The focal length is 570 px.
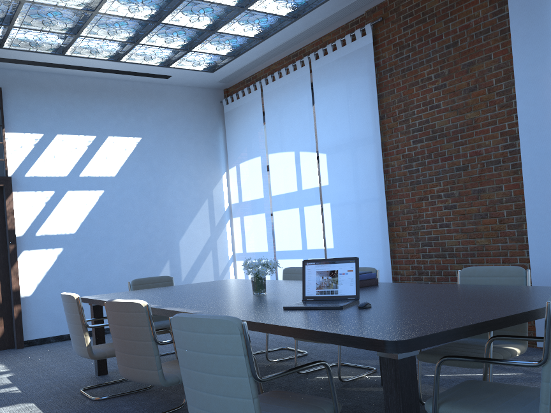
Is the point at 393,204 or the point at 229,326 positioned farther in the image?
the point at 393,204

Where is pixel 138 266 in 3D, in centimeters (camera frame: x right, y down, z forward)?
(-219, 97, 904)

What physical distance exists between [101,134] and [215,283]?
388 centimetres

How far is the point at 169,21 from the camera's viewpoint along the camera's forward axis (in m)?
7.06

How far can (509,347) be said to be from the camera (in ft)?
12.2

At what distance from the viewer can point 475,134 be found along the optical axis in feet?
19.3

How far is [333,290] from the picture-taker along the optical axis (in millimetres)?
3526

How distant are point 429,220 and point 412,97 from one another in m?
1.43

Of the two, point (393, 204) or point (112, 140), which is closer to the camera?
point (393, 204)

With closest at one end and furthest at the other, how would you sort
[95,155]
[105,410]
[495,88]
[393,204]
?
1. [105,410]
2. [495,88]
3. [393,204]
4. [95,155]

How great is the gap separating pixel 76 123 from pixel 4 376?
412 centimetres

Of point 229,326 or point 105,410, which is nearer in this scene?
point 229,326

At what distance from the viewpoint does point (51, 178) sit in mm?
8441

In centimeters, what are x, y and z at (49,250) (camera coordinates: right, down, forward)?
(-333, 65, 831)

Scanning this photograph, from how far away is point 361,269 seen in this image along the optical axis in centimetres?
517

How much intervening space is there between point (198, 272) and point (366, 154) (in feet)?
12.9

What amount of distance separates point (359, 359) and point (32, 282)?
510 cm

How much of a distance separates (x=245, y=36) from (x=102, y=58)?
2106 millimetres

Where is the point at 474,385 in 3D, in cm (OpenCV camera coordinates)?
(103, 92, 287)

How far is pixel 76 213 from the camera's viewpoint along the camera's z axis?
8586mm

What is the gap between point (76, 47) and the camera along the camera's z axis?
7.67m

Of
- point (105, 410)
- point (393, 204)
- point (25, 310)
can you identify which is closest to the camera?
point (105, 410)

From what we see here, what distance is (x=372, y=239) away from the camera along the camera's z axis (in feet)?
23.2
